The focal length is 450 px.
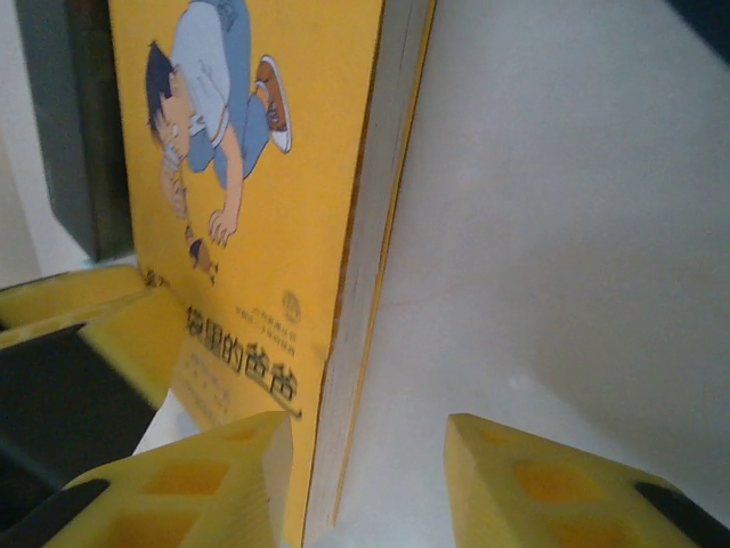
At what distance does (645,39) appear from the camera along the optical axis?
6.9 cm

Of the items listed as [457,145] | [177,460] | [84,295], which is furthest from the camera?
[84,295]

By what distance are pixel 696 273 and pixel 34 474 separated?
0.542ft

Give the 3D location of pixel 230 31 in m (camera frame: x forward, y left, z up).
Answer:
(0.118, 0.035, 0.064)

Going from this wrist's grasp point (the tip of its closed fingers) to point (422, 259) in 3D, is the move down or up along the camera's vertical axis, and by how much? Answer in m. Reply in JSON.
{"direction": "up", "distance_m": 0.037}

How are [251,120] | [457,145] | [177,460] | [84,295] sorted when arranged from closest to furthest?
[177,460] < [457,145] < [251,120] < [84,295]

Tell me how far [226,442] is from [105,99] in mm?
175

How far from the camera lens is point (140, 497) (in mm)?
60

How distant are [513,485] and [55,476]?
0.128m

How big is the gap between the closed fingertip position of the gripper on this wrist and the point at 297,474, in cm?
7.3

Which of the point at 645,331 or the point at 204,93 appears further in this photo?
the point at 204,93

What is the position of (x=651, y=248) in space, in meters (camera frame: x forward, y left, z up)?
(0.076, -0.049, 0.004)

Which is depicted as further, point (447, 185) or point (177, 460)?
point (447, 185)

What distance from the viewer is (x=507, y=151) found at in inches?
3.49

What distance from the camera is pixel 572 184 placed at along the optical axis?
82 mm

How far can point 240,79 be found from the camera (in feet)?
0.396

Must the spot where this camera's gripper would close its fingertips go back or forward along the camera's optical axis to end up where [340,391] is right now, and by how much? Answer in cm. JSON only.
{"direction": "forward", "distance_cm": 4.1}

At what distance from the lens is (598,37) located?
0.241ft

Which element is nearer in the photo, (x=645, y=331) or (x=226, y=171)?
(x=645, y=331)

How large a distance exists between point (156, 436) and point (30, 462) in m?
0.200

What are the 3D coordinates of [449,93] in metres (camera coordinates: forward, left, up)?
(0.094, -0.018, 0.038)

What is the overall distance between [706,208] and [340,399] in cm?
10.3

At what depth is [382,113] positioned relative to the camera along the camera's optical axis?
9.6cm

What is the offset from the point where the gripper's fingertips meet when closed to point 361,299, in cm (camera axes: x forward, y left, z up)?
(2.7, 0.2, 2.7)

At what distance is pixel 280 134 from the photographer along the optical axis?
0.114 metres

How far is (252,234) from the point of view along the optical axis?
0.441ft

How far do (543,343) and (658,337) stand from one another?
2.1 centimetres
